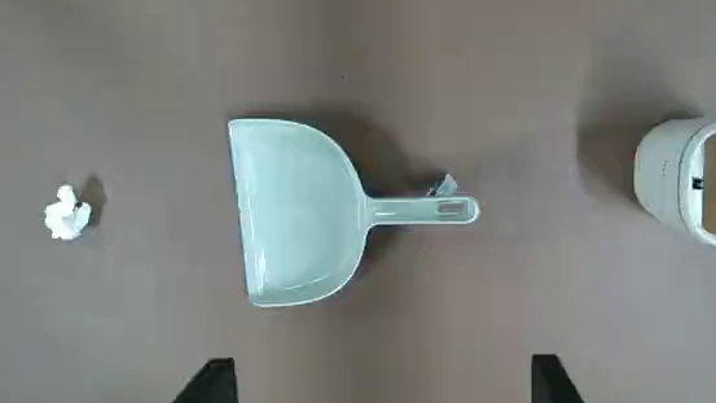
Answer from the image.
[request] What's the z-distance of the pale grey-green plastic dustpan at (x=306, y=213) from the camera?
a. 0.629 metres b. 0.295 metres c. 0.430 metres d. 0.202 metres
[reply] a
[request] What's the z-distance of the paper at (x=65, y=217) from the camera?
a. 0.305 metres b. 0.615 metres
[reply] b
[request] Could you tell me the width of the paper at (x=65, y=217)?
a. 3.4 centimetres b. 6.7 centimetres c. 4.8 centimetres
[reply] c
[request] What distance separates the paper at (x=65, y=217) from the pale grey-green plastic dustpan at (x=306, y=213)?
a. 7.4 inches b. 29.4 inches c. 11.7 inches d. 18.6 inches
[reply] c
